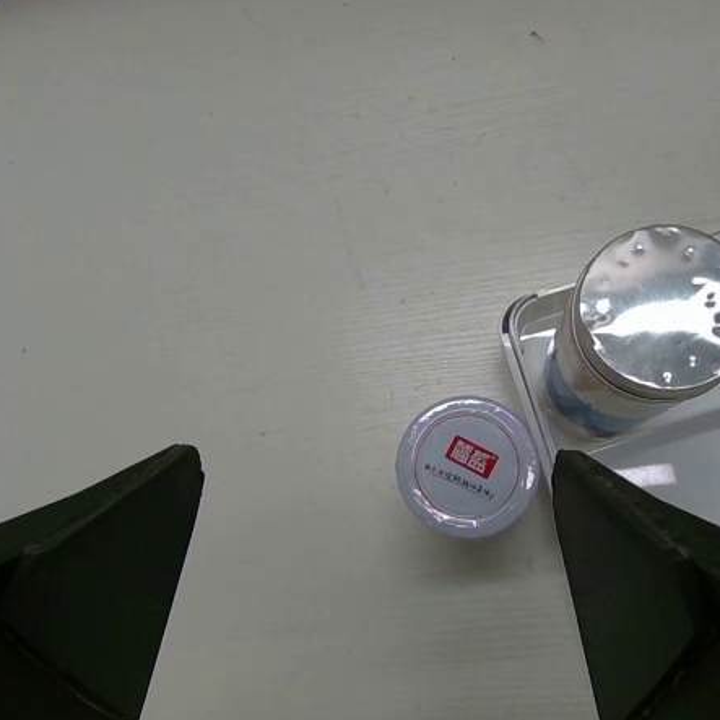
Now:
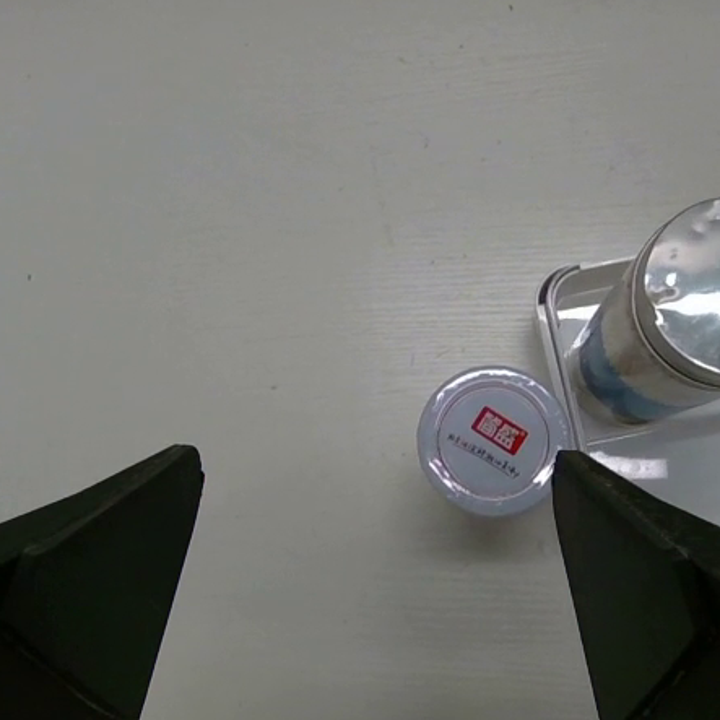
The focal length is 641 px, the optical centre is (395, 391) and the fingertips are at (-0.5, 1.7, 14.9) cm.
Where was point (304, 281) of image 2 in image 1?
[283, 331]
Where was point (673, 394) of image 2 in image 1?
[624, 408]
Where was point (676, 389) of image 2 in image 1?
[625, 404]
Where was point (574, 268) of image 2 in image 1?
[532, 297]
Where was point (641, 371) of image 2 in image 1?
[592, 390]
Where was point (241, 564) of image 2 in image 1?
[242, 605]
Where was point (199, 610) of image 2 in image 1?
[203, 651]
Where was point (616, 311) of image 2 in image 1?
[565, 336]
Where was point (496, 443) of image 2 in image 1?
[470, 468]
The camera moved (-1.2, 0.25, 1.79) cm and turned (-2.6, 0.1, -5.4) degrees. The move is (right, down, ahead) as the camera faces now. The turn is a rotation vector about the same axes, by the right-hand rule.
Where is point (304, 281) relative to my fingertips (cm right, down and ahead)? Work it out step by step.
Match in image 1: (283, 331)
Lens distortion: small, but the shift is too small to rely on once the turn is undone
Estimated depth ~ 37.9 cm
Right of the camera = (x - centre x) * depth / focal length = (304 - 395) * 37.9 / 641 = -5.4 cm
Down from the camera = (y - centre y) * depth / focal length = (281 - 391) * 37.9 / 641 = -6.5 cm
Offset = (right, down, depth) - fingertips = (-5.4, -6.5, 37.9) - (-0.5, 1.7, 14.9) = (-4.9, -8.2, 23.0) cm
Would the fingertips close on that exact spot? no
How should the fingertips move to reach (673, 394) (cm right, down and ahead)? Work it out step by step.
Match in image 1: (624, 408)
Lens distortion: small
Corrected for the turn = (624, 408) rotated by (2.6, -0.1, 5.4) degrees = (621, 400)
Shift in x = 621 - 673 = -52 px
Pixels from centre = 621 - 395 = 226 px
Depth = (focal length * move right - pixels from centre * move ahead) / shift = (641 * (-1.2) - 226 * 1.79) / (-52) = (-769.2 - 404.54) / (-52) = -1173.74 / (-52) = 22.6 cm
Right of the camera = (x - centre x) * depth / focal length = (673 - 395) * 22.6 / 641 = 9.8 cm
Down from the camera = (y - centre y) * depth / focal length = (394 - 391) * 22.6 / 641 = 0.1 cm
Offset = (right, down, depth) - fingertips = (9.8, 0.1, 22.6) - (-0.5, 1.7, 14.9) = (10.3, -1.6, 7.7) cm
Would the fingertips close on that exact spot? no
